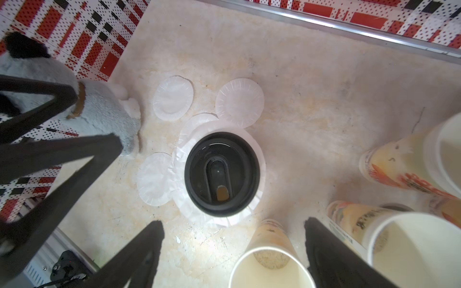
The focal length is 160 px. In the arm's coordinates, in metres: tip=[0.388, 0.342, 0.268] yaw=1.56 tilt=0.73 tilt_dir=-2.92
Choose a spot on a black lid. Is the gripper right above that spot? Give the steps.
Black lid: at (221, 173)
Where the gripper would land: (249, 211)
Gap right in the picture ≈ -0.027 m
Gap up in the picture ≈ 0.038 m
Picture right, in the arm's axes = (cos(yaw), sin(yaw)) = (cos(1.56), sin(1.56)) = (0.011, 1.000)
Picture up, in the arm's axes = (-sin(yaw), cos(yaw)) = (-1.000, 0.011)
Move = gap right × picture right + gap up × picture up = -0.027 × (0.011, 1.000) + 0.038 × (-1.000, 0.011) = (-0.038, -0.027) m
Goal = tip + move = (0.388, 0.342) + (-0.038, -0.027) = (0.350, 0.315) m
Length of the move = √((-0.038)² + (-0.027)²) = 0.047 m
Lined up (within 0.02 m)? 0.047 ≥ 0.02, so no
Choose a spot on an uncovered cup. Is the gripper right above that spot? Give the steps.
Uncovered cup: at (269, 266)
Where the gripper would land: (249, 211)
Gap right in the picture ≈ 0.019 m
Gap up in the picture ≈ -0.098 m
Picture right, in the arm's axes = (cos(yaw), sin(yaw)) = (cos(1.56), sin(1.56)) = (0.011, 1.000)
Picture up, in the arm's axes = (-sin(yaw), cos(yaw)) = (-1.000, 0.011)
Move = gap right × picture right + gap up × picture up = 0.019 × (0.011, 1.000) + (-0.098) × (-1.000, 0.011) = (0.098, 0.018) m
Goal = tip + move = (0.388, 0.342) + (0.098, 0.018) = (0.486, 0.360) m
Length of the move = √(0.098² + 0.018²) = 0.100 m
Lined up (within 0.02 m)? 0.100 ≥ 0.02, so no
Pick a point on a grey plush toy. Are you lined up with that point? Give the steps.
Grey plush toy: at (103, 113)
Where the gripper would land: (249, 211)
Gap right in the picture ≈ -0.321 m
Gap up in the picture ≈ 0.165 m
Picture right, in the arm's axes = (cos(yaw), sin(yaw)) = (cos(1.56), sin(1.56)) = (0.011, 1.000)
Picture up, in the arm's axes = (-sin(yaw), cos(yaw)) = (-1.000, 0.011)
Move = gap right × picture right + gap up × picture up = -0.321 × (0.011, 1.000) + 0.165 × (-1.000, 0.011) = (-0.169, -0.319) m
Goal = tip + move = (0.388, 0.342) + (-0.169, -0.319) = (0.219, 0.023) m
Length of the move = √((-0.169)² + (-0.319)²) = 0.361 m
Lined up (within 0.02 m)? 0.361 ≥ 0.02, so no
